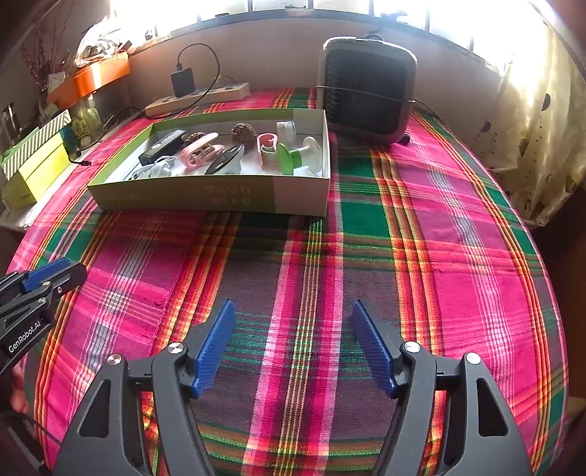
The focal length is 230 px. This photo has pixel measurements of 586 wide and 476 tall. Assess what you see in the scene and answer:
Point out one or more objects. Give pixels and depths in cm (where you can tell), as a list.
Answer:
- shallow green cardboard box [183,194]: 16.0 cm
- curtain [531,139]
- dark fan heater [366,92]: 20.0 cm
- green-and-white spool [297,156]: 17.9 cm
- pink clip [201,150]: 21.0 cm
- black remote [161,145]: 21.4 cm

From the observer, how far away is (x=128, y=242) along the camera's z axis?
0.156 m

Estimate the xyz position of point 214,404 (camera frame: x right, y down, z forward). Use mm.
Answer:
(-39, 81, 90)

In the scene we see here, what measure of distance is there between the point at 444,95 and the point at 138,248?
0.681 metres

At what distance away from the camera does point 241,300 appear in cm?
12.8

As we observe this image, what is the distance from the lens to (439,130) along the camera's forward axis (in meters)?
0.324

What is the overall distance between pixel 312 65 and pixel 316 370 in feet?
1.879

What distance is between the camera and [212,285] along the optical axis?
0.439ft

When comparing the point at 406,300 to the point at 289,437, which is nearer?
the point at 289,437

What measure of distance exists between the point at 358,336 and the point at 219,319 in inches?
2.62

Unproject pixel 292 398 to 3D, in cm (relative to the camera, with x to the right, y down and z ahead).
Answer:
(0.1, 7.6, 9.3)

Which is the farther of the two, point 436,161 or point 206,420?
point 436,161

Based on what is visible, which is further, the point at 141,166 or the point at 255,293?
the point at 141,166

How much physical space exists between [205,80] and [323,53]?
0.413 m

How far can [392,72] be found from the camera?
17.1 centimetres

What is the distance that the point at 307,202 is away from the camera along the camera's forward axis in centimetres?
15.7

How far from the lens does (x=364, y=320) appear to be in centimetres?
9.4

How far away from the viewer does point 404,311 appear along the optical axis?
0.120 metres
